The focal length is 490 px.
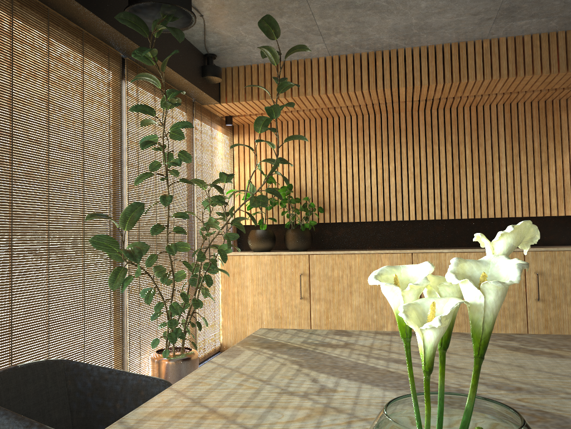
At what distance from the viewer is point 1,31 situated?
300 cm

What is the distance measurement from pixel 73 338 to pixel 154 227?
103cm

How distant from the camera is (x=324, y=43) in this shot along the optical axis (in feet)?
17.2

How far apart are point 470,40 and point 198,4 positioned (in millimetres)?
2883

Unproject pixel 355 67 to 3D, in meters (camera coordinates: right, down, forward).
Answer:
(0.78, -1.65, 5.54)

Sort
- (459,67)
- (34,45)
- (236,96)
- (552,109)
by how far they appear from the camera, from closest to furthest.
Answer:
(34,45) → (459,67) → (236,96) → (552,109)

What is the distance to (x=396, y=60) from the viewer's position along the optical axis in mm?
5437

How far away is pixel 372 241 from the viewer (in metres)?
6.74

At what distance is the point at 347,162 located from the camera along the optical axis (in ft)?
22.5

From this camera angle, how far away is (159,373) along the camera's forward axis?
4.34 metres

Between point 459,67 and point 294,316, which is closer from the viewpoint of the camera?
point 459,67

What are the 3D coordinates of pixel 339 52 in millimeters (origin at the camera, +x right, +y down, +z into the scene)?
(607, -1801, 5518)

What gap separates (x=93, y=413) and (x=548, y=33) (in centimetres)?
536

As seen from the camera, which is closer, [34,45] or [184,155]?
[34,45]

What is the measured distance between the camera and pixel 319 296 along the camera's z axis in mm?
6066

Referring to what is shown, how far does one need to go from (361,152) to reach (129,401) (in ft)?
16.5

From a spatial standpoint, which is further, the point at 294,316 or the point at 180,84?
the point at 294,316

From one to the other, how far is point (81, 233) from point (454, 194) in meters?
4.55

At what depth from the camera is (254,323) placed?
6.25 metres

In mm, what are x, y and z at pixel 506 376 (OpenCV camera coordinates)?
(810, 591, 1811)

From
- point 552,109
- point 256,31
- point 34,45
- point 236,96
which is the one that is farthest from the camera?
point 552,109

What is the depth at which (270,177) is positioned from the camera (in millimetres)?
6440

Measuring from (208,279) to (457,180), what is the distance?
3.61 meters
